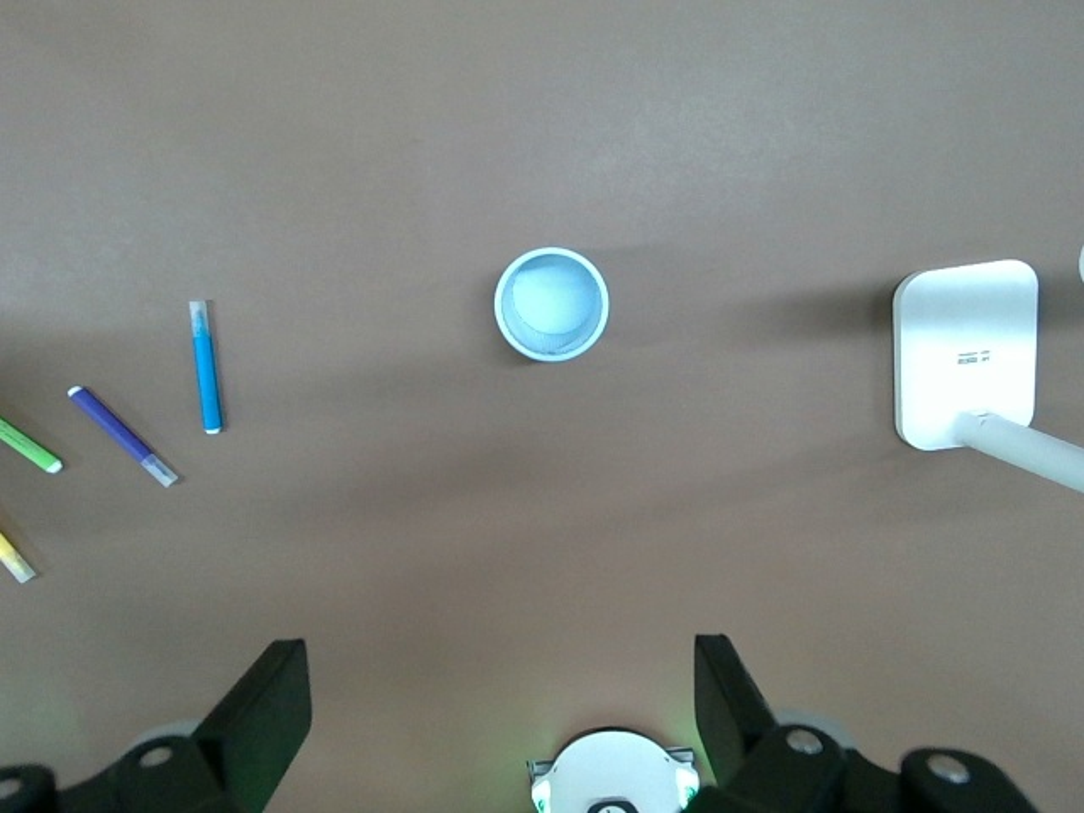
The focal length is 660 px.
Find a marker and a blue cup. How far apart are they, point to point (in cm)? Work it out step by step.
Marker: at (85, 398), depth ≈ 64.8 cm
Blue cup: at (551, 304), depth ≈ 59.7 cm
Gap across the image ≈ 47.2 cm
Depth gap = 64.8 - 59.7 = 5.1 cm
Straight-line distance = sqrt(gap across the image^2 + depth gap^2) = sqrt(47.2^2 + 5.1^2) = 47.5 cm
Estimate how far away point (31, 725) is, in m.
0.77
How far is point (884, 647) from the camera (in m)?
0.69
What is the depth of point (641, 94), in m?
0.56
